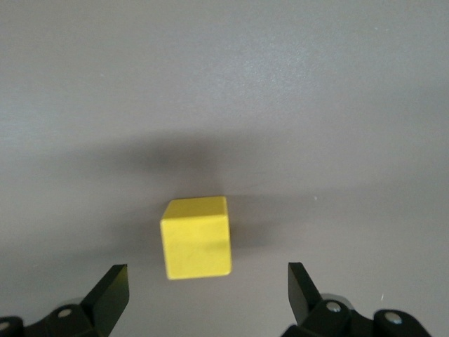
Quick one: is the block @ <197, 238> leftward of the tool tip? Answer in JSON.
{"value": true}
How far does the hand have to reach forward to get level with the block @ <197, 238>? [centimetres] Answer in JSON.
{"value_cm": 3.8}
